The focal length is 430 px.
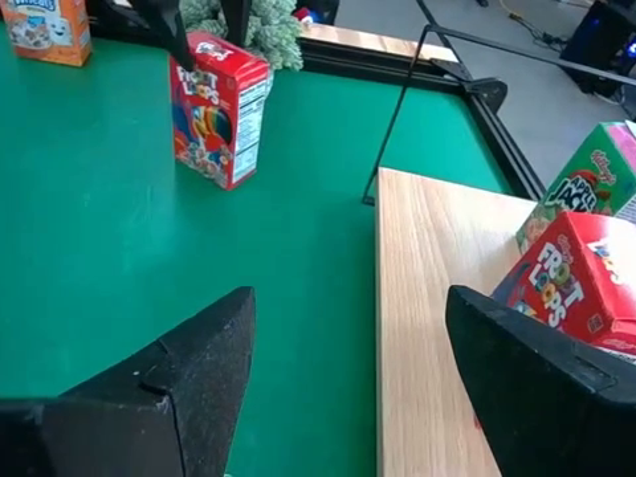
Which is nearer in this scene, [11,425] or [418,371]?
[11,425]

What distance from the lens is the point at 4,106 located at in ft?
1.411

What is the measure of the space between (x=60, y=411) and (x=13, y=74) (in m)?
0.564

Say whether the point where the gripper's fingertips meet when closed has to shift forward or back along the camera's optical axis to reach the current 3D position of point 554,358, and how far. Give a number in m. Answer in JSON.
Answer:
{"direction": "back", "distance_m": 0.041}

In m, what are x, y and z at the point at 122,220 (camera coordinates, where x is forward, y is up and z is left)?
(0.362, 0.015, 0.164)

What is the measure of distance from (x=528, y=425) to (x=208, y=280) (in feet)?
0.960

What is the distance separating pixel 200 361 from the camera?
6.9cm

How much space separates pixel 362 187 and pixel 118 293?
257 millimetres

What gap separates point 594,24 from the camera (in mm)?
2923

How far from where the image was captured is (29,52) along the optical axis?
0.483 metres

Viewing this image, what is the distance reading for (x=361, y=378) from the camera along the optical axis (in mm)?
309

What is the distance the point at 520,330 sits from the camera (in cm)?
7.9

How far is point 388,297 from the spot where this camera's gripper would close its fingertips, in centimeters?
20.7

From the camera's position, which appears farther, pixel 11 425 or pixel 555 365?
pixel 555 365

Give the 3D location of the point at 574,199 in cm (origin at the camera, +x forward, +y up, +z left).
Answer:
(28.8, 2.6, -17.2)

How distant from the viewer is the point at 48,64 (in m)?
0.495

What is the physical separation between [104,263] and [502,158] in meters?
0.463

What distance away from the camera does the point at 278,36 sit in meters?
0.435

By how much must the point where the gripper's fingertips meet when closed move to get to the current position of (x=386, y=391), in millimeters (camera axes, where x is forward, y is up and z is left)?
(151, -74, -30)

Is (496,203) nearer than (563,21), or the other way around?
(496,203)

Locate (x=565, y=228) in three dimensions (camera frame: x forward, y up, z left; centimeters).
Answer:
(22.0, 0.5, -12.7)

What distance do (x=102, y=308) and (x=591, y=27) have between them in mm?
3656

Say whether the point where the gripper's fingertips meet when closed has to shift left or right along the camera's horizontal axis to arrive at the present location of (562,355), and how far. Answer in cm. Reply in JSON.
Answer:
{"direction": "right", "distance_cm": 2.8}

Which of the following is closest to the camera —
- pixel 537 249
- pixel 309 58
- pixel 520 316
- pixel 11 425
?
pixel 11 425

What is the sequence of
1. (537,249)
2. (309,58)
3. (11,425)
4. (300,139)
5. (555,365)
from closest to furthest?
(11,425)
(555,365)
(537,249)
(300,139)
(309,58)

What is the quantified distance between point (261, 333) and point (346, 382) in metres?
0.070

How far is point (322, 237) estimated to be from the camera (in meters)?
0.396
